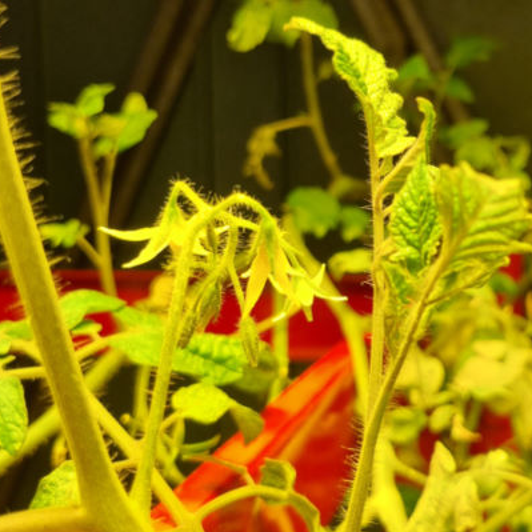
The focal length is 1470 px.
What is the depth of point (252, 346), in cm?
33.2
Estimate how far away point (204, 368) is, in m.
0.42
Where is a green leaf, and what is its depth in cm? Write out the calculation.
Position in the image: (366, 86)
Endpoints: (304, 19), (406, 148)
Size in pixels = sqrt((406 - 304)^2 + (148 - 19)^2) = 164 px
Real size ≈ 3.4 cm
Depth = focal length * real size / size in pixels = 1470 * 3.4 / 164 = 30.5 cm
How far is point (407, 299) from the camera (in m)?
0.28
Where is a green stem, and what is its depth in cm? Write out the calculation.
Position in the image: (163, 375)
Endpoints: (142, 511), (192, 228)
Size in pixels = sqrt((192 - 142)^2 + (511 - 228)^2) = 287 px
Real size ≈ 6.3 cm
Depth = focal length * real size / size in pixels = 1470 * 6.3 / 287 = 32.3 cm
